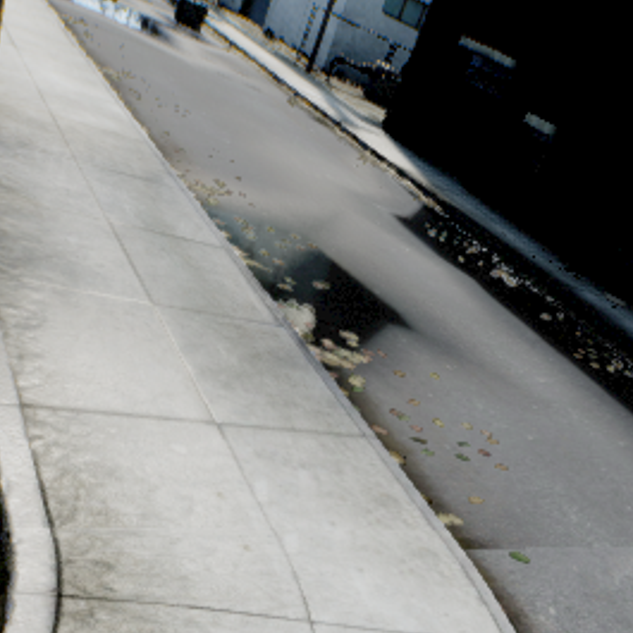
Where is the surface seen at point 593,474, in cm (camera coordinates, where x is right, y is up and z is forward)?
(301, -172, 790)

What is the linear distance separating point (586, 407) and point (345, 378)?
3921 mm

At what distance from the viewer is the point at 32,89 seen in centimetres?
1238

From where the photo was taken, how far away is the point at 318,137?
20.6 meters

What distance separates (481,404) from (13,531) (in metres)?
5.71

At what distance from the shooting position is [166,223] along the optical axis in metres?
9.28

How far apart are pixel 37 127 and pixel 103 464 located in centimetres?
714

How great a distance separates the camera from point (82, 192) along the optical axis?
9.12m

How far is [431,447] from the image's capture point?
7.03 metres

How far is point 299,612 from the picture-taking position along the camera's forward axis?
406 centimetres

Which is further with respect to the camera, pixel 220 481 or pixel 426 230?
pixel 426 230

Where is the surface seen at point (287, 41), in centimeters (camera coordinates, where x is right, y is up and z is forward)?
(-110, 1184, 3780)

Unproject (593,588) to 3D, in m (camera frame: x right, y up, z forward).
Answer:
(2.26, -2.22, 5.78)

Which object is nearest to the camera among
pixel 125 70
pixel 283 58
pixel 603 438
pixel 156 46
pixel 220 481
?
pixel 220 481

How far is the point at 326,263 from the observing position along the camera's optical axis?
11.0 m

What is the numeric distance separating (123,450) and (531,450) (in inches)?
182

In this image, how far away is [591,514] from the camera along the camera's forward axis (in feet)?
22.9

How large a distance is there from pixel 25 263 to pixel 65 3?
18423 millimetres

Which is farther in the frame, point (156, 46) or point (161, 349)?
point (156, 46)

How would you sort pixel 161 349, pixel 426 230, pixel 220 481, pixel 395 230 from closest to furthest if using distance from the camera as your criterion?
pixel 220 481
pixel 161 349
pixel 395 230
pixel 426 230

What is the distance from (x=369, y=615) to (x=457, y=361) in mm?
5555

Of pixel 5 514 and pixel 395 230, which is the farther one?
pixel 395 230

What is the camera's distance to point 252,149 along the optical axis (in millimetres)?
15969
